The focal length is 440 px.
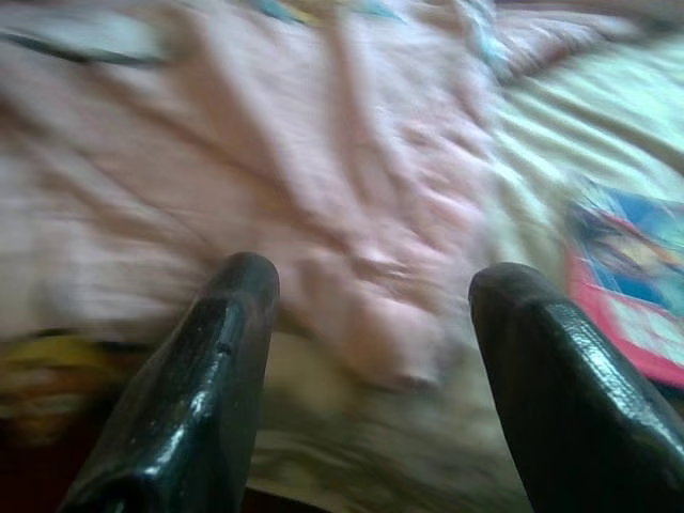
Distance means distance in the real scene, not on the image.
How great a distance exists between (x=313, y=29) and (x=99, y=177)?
208 mm

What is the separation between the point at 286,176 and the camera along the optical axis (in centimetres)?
27.4

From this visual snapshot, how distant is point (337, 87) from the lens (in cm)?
31.5

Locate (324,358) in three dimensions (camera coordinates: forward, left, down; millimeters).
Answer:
(270, 12, 62)

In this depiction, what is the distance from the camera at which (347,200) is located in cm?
27.0

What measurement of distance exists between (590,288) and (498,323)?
0.758ft

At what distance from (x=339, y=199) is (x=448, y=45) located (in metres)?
0.21

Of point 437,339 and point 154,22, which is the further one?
point 154,22

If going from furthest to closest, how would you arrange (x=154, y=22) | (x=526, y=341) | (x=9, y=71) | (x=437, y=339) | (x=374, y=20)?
1. (x=374, y=20)
2. (x=154, y=22)
3. (x=9, y=71)
4. (x=437, y=339)
5. (x=526, y=341)

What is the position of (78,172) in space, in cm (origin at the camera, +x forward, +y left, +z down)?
(25.8, 16.0, -5.3)

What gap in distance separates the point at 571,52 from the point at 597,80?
4.5 cm

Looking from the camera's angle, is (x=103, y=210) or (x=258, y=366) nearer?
(x=258, y=366)

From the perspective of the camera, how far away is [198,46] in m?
0.30

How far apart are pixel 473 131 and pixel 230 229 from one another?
0.672 feet

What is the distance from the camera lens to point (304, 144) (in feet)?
0.92

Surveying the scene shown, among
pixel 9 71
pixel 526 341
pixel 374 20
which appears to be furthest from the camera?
pixel 374 20

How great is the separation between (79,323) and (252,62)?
0.675ft

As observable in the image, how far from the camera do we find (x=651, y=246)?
30.3 centimetres

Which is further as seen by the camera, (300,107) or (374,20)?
(374,20)

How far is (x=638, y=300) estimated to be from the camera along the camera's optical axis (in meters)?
0.27

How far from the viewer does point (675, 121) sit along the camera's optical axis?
0.44 m

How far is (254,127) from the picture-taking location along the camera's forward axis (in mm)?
285

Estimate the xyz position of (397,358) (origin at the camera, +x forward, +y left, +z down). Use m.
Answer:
(0.247, -0.030, 0.057)
